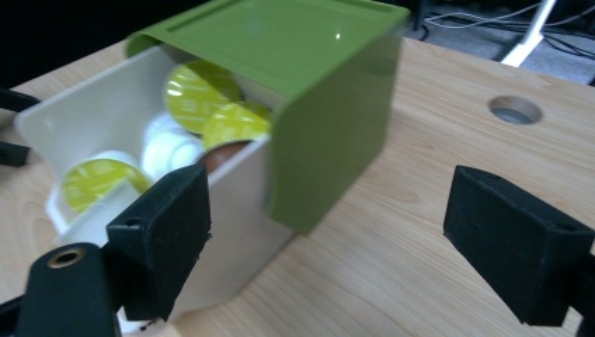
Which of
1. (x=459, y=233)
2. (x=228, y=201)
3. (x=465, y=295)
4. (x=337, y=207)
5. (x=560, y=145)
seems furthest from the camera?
(x=560, y=145)

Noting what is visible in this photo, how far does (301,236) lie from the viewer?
238mm

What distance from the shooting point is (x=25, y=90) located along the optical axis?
424 millimetres

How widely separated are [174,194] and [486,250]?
0.254 ft

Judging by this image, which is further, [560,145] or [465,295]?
[560,145]

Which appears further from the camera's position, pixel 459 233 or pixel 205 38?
pixel 205 38

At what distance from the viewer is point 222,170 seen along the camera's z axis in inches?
5.39

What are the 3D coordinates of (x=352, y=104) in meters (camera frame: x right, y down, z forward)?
(0.036, -0.041, 0.196)

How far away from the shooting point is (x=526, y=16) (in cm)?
167.3

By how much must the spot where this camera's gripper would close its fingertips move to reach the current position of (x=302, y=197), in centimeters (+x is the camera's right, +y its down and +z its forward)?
(-0.5, 1.2, 8.6)

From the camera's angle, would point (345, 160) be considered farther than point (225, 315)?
Yes

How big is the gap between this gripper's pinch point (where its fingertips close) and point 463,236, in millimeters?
49

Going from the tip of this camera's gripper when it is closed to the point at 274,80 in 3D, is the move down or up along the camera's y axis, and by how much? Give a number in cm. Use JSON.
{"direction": "up", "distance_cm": 5.1}

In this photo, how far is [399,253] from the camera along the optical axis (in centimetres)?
22.3

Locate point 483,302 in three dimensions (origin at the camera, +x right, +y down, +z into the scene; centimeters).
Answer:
(12.1, 8.7, 19.6)

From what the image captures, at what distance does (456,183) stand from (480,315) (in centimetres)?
15.7

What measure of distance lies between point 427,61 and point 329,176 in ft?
0.914

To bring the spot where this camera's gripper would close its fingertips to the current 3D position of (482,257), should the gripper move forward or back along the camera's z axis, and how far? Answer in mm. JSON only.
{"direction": "back", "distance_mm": 35}

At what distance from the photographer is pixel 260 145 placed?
0.472 ft

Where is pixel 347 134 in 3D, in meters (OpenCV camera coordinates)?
(0.035, -0.023, 0.211)

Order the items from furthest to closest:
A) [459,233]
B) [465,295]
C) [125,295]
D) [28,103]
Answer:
[28,103] > [465,295] > [459,233] > [125,295]

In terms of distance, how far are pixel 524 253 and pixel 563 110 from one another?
352 millimetres

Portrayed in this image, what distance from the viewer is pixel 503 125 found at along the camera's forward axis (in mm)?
310

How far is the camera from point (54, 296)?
0.163 ft

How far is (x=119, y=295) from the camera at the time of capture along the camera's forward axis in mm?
63

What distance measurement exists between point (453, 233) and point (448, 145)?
236 mm

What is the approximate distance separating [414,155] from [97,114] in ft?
0.861
